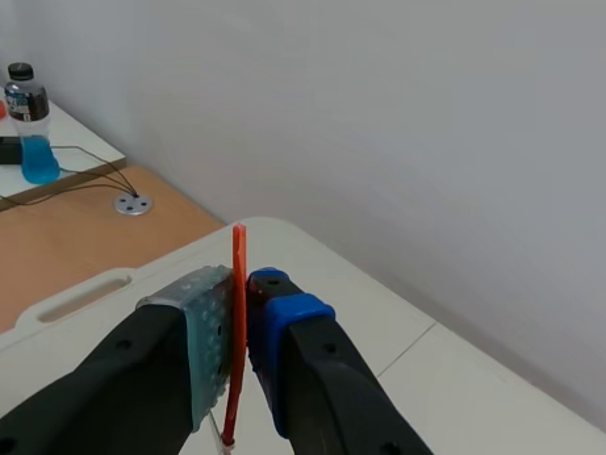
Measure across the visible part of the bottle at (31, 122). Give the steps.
Physical size ≈ 22.1 cm
Opposite edges: (18, 63), (45, 181)
Size in the image = sqrt((45 - 18)^2 + (181 - 63)^2) = 121 px
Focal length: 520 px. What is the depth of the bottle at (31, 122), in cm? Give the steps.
Distance = focal length * physical size / size in the image = 520 * 22.1 / 121 = 95.0 cm
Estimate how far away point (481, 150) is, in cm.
59.8
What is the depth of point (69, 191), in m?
1.002
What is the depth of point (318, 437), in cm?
8.0
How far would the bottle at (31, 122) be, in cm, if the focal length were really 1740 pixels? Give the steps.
Distance = focal length * physical size / size in the image = 1740 * 22.1 / 121 = 317.8 cm
